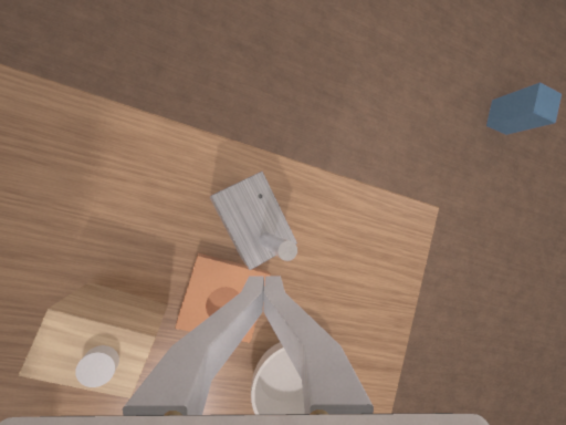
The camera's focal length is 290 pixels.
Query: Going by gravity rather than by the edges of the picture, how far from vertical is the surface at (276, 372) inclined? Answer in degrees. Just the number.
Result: 90
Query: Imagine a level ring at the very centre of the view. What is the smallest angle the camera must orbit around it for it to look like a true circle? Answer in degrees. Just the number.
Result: 15
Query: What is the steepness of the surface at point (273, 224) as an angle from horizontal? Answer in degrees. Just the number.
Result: 0
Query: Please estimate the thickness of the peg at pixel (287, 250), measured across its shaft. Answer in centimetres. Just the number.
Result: 1.4
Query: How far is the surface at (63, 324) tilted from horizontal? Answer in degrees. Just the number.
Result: 0
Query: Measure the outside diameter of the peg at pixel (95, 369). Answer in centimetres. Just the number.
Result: 2.5
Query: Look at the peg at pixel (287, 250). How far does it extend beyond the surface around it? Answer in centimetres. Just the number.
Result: 6.9
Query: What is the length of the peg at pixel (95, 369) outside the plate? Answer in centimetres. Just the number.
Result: 1.1
